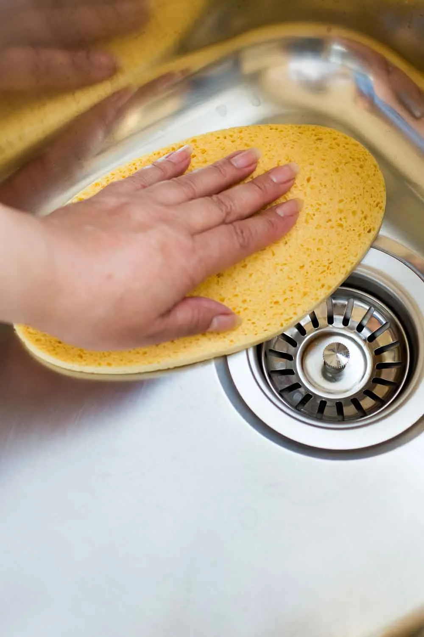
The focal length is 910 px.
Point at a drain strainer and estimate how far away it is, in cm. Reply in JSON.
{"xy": [338, 359], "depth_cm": 48.8}
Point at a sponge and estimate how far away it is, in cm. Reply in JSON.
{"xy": [267, 270], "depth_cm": 49.5}
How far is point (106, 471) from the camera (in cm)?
46.7
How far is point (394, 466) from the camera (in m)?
0.449
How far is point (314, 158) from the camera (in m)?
0.520
